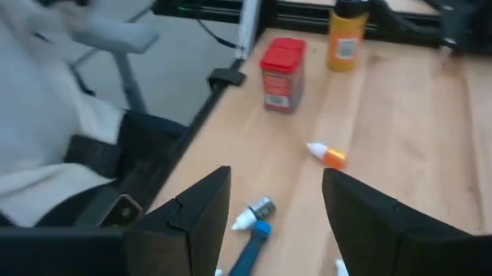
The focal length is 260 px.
The left-right offset of the orange-labelled bottle at (349,15) with respect to the end effector is 11.0 centimetres right.
To bring the tool in line with the white cap at (246,219), nudge it left.
Ignoring sideways offset, the white cap at (246,219) is ahead of the fingertips along the gripper's pointing direction by 11.9 centimetres.
In the gripper's frame, the orange-labelled bottle at (349,15) sits relative to its pointing line, up or down, at 7.8 centimetres up.
The forward offset of the orange-labelled bottle at (349,15) from the gripper's fingertips along the gripper's pointing direction is 28.4 centimetres.
